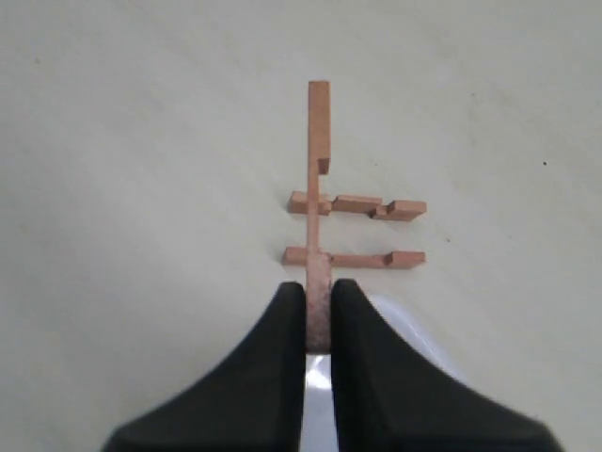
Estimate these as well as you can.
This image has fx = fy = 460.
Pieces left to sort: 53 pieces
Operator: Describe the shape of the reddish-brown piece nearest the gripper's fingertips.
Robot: Long, narrow and bar-like
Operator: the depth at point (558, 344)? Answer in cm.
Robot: About 26.7 cm
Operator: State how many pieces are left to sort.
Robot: There are 53 pieces left to sort.
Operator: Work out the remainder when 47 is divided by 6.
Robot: 5
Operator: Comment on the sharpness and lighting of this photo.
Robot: The image is slightly soft, with dull, fairly even lighting and very dark gripper fingers.
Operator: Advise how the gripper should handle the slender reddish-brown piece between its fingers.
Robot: Grip it gently but steadily and move slowly so it doesn't slip or knock the other pieces.
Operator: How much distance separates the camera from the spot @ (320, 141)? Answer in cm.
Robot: About 13.8 cm
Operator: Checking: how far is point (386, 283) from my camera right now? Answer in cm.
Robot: About 26.2 cm
